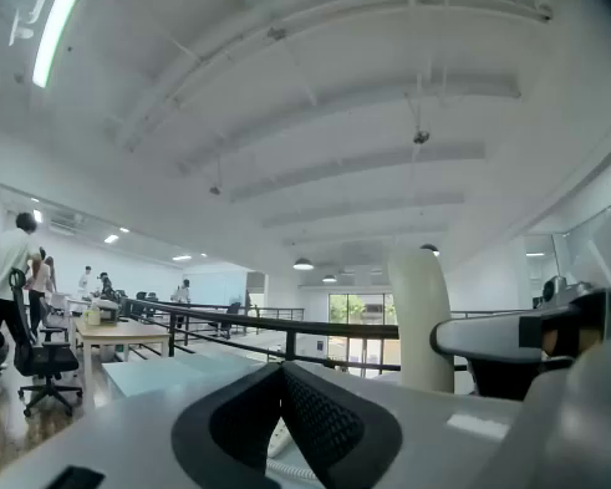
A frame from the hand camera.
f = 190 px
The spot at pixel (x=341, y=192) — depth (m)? Around 4.51 m
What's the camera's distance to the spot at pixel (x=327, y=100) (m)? Around 2.39 m
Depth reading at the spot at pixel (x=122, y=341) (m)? Around 0.99 m
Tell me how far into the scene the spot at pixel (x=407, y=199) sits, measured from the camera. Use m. Around 4.45 m
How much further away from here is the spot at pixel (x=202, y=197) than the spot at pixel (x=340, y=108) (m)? Around 1.53 m
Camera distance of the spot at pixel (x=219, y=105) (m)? Around 2.28 m
